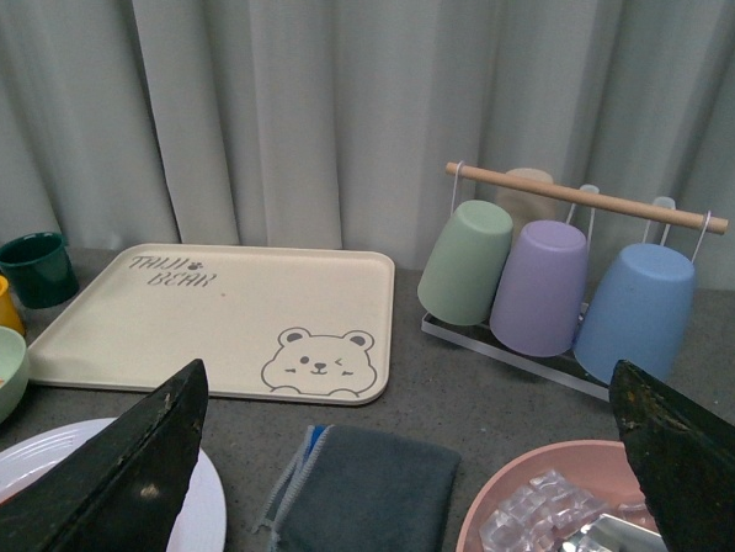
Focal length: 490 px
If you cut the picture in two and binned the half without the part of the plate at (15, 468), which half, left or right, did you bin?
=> right
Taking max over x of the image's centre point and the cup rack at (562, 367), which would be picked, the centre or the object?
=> the object
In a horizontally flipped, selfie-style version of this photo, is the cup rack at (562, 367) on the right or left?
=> left
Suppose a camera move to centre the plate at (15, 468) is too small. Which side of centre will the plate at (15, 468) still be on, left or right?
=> left
